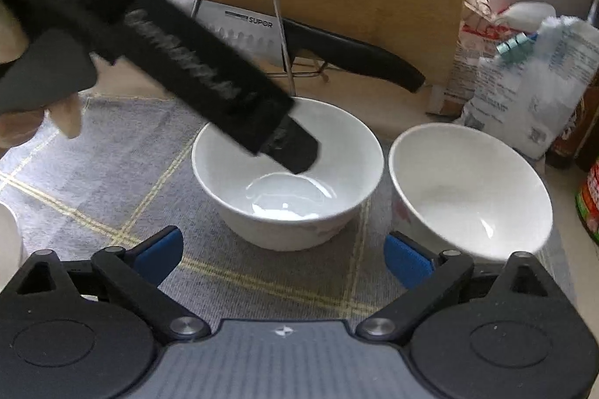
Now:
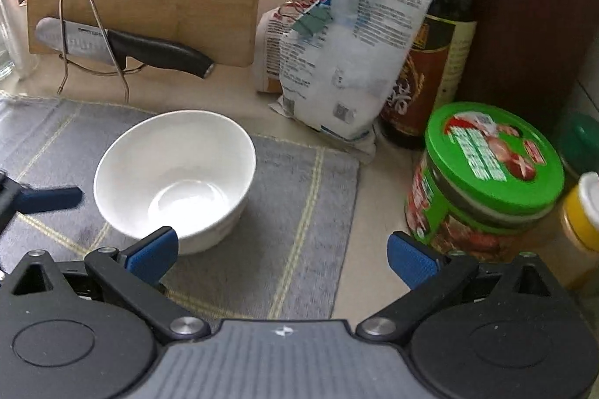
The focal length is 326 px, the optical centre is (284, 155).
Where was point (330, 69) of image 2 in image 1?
[527, 97]
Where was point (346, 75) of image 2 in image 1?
[541, 103]
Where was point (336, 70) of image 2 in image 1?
[533, 98]
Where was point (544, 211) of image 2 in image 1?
out of view
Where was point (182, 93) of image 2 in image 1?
[352, 108]
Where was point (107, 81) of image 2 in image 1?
hidden
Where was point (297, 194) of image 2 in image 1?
hidden
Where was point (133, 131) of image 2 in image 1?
[397, 141]
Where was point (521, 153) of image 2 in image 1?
out of view
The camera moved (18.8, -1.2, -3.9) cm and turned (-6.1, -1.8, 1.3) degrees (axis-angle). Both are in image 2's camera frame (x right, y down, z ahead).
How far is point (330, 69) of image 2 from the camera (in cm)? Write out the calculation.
In image 1: (527, 97)
Lens distortion: too large to triangulate
Depth by eye ≈ 25.5 cm
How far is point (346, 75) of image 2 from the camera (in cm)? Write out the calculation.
In image 1: (541, 103)
Lens distortion: too large to triangulate
Depth by eye ≈ 24.8 cm
